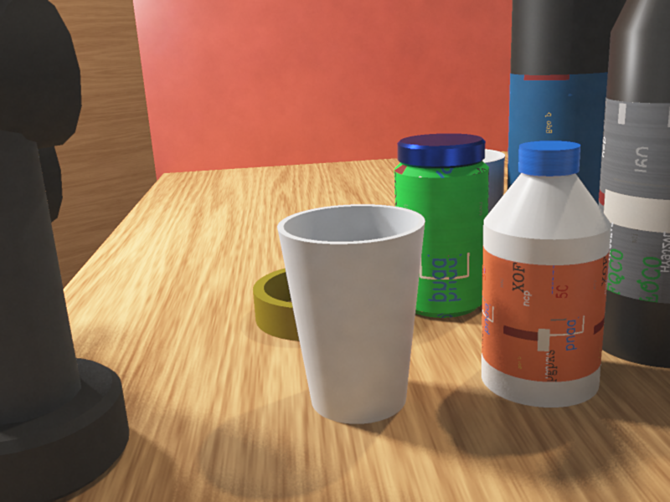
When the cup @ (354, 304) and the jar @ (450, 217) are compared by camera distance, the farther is the jar.
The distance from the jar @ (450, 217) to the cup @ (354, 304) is fifteen centimetres.
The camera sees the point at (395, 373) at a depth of thirty-five centimetres.
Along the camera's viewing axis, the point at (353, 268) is thirty-one centimetres out.
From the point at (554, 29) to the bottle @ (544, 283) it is twenty-six centimetres.
